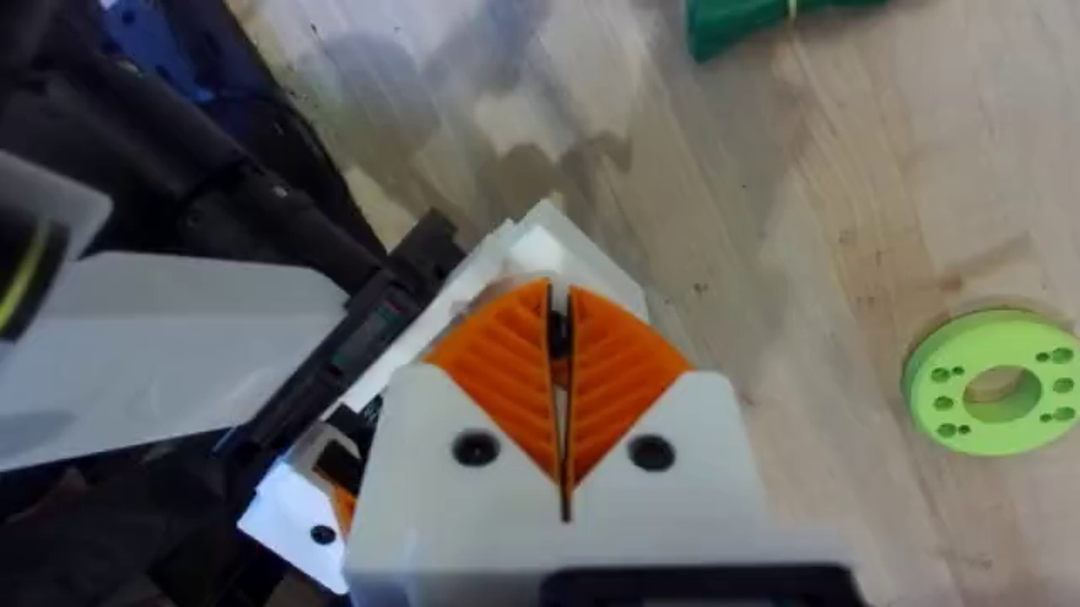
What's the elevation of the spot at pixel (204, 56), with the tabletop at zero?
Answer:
2.6 cm
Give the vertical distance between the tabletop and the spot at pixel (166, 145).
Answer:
18.7 cm
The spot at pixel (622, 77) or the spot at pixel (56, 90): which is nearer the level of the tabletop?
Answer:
the spot at pixel (622, 77)
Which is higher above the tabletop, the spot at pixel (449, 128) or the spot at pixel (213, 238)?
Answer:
the spot at pixel (213, 238)
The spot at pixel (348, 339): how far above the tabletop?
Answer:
19.8 cm
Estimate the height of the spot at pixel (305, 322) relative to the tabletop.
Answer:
20.8 cm
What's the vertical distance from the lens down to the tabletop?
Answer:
34.9 cm
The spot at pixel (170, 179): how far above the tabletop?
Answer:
19.3 cm
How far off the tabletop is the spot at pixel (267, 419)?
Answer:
20.4 cm
